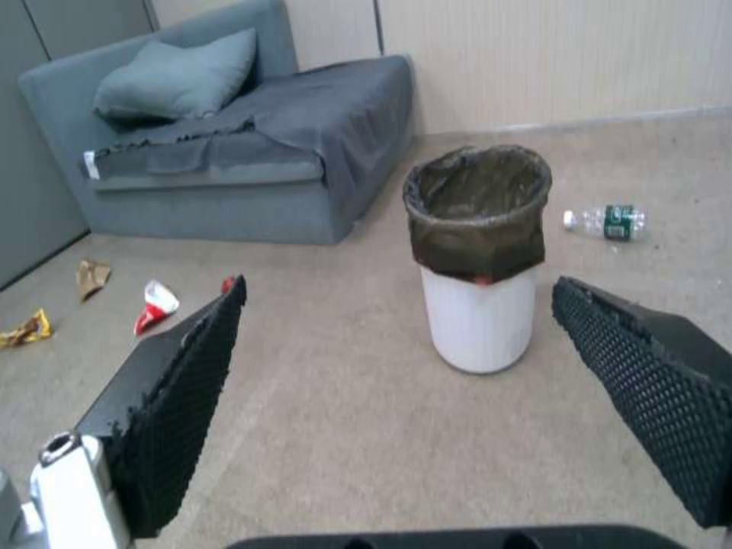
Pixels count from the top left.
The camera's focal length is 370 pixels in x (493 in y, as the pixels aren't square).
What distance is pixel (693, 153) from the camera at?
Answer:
The camera is 1132mm from pixel (693, 153).
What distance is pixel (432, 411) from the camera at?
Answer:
The camera is 670mm from pixel (432, 411).
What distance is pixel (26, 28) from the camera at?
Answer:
The camera is 1623mm from pixel (26, 28).
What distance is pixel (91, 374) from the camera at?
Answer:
The camera is 1016mm from pixel (91, 374).
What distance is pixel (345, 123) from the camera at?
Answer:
The camera is 1124mm from pixel (345, 123).
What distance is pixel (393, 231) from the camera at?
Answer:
The camera is 1194mm from pixel (393, 231).
